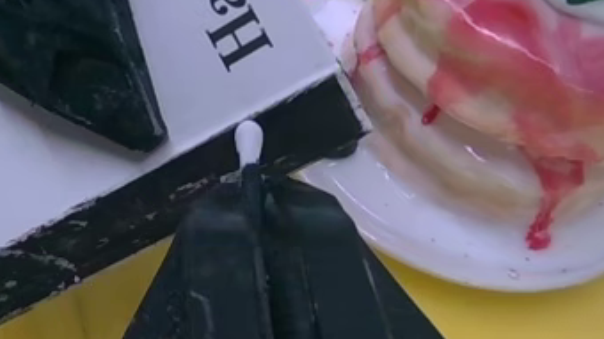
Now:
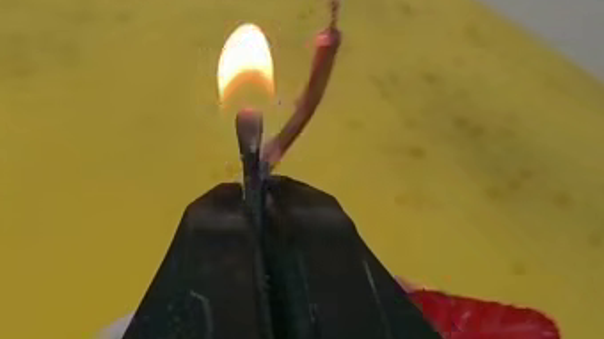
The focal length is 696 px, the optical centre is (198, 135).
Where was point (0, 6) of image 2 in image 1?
out of view
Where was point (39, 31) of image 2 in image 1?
out of view
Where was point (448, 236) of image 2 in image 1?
out of view
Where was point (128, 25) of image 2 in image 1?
out of view
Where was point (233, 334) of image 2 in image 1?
on the gripper
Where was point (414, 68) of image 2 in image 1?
out of view
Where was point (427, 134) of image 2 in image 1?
out of view
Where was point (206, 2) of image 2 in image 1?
out of view
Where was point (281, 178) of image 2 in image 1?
on the gripper
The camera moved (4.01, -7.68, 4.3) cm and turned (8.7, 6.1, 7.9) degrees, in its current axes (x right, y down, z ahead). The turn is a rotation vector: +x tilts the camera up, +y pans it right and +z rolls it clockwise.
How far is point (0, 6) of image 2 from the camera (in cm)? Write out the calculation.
Match in image 1: out of view, so can't triangulate
Depth ≈ 33.8 cm
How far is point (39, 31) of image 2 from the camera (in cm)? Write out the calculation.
Match in image 1: out of view, so can't triangulate
Depth ≈ 32.6 cm
